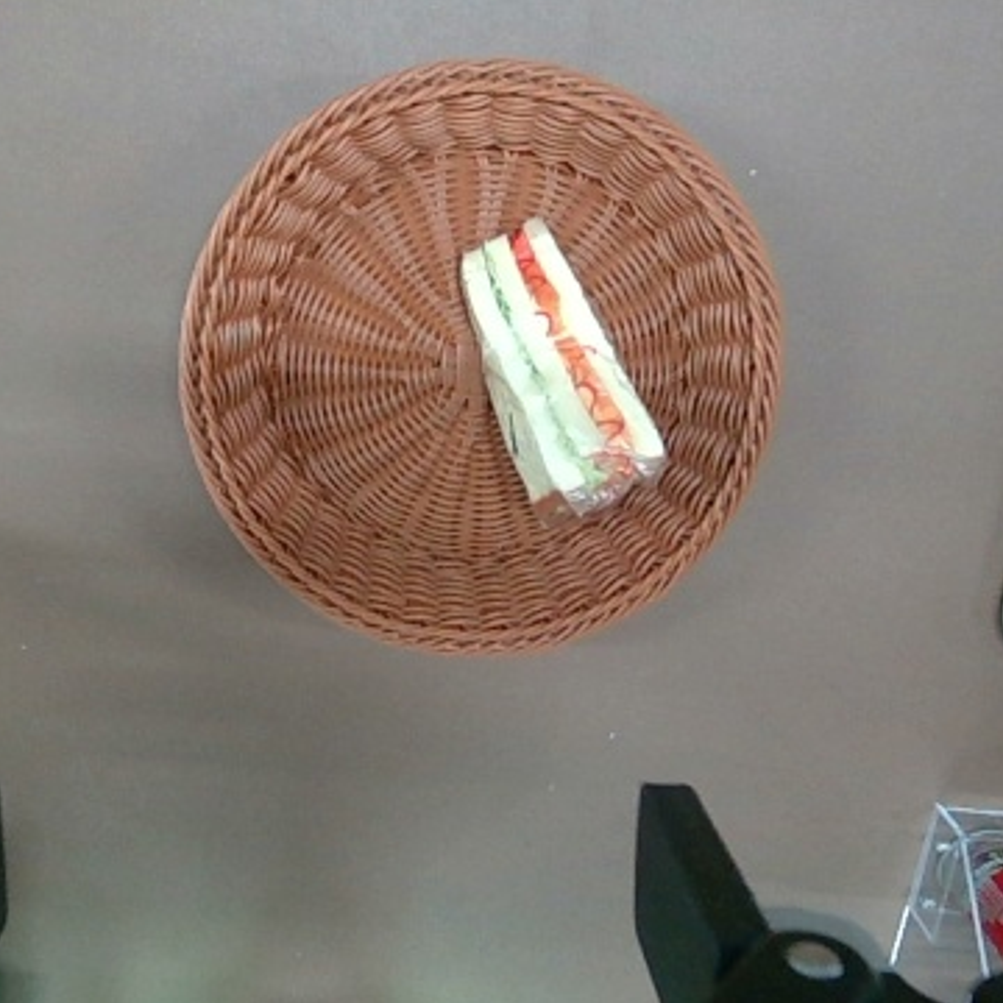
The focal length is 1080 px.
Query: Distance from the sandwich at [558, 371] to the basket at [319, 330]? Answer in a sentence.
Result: The direct distance between the basket and the sandwich works out to 14.0 centimetres.
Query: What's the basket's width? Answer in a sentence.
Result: The real width of the basket is roughly 28.9 centimetres.
